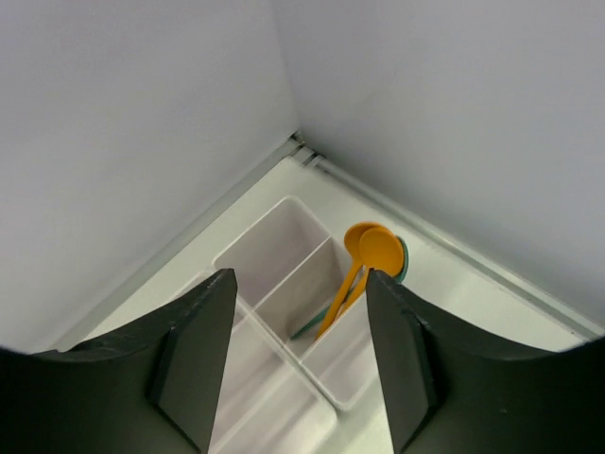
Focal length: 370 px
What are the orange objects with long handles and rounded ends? Spoons
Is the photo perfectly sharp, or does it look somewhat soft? Somewhat soft
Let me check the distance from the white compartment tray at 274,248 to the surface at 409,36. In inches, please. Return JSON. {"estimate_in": 8.8}
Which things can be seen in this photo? A white divided tray holding orange spoons and a green utensil, pale grey walls, and two black gripper fingers.
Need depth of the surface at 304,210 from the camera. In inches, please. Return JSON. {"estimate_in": 12.5}
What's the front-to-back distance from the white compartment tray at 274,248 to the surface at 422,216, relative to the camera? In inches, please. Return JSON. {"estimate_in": 4.8}
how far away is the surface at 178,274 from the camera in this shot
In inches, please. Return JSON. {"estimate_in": 17.8}
